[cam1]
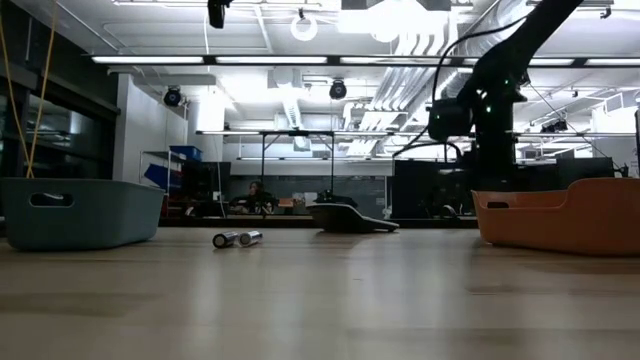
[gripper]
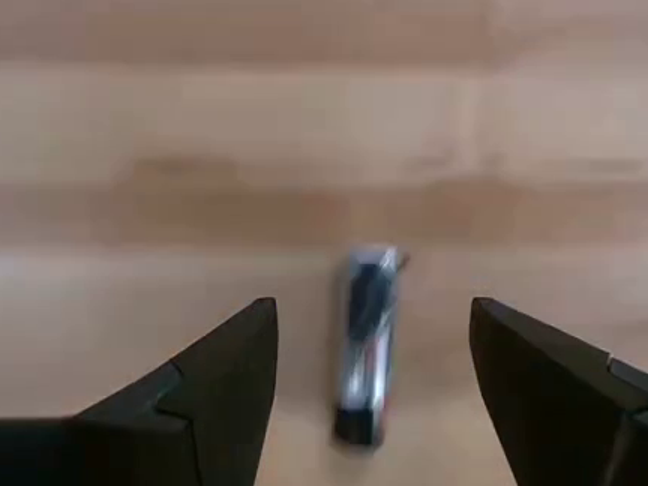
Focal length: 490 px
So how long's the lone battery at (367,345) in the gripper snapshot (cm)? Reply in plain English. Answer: Judging from the image, the lone battery at (367,345) in the gripper snapshot is about 5.3 cm long.
